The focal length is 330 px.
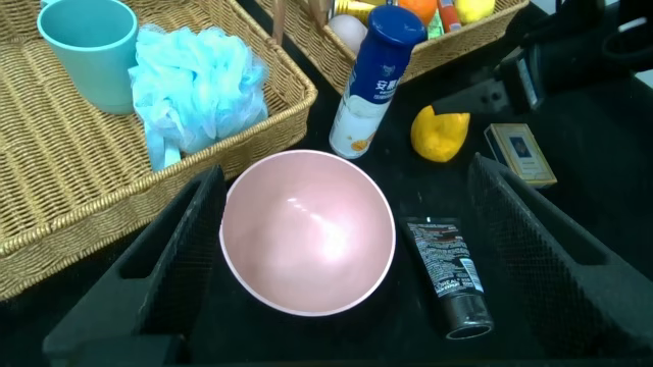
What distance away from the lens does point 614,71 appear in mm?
255

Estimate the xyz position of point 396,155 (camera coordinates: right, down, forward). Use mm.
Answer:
(97, -34, 421)

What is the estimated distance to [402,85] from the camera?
19.29 inches

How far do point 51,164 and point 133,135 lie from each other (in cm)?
7.9

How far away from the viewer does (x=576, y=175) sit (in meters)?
0.46

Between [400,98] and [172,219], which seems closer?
[172,219]

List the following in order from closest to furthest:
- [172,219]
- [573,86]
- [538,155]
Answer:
[172,219] < [573,86] < [538,155]

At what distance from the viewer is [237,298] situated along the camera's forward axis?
0.991ft

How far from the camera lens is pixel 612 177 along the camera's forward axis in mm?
471

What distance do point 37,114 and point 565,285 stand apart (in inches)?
18.16

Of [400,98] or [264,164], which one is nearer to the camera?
[264,164]

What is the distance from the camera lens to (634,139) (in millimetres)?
523

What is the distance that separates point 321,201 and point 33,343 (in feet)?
0.87

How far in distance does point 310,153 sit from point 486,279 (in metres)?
0.24

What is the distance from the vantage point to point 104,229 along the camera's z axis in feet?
0.93

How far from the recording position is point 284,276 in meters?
0.31

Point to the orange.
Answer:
(419, 8)

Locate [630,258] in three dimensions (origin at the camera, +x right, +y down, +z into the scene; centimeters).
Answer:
(38.7, 9.5, 40.8)
